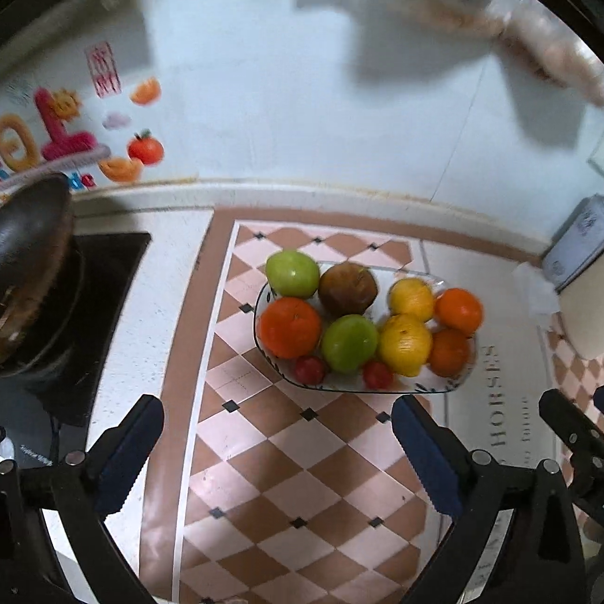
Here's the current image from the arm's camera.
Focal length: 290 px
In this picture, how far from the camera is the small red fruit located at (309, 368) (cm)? 27.1
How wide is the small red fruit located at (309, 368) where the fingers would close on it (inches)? 1.2
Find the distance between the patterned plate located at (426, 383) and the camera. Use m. 0.284
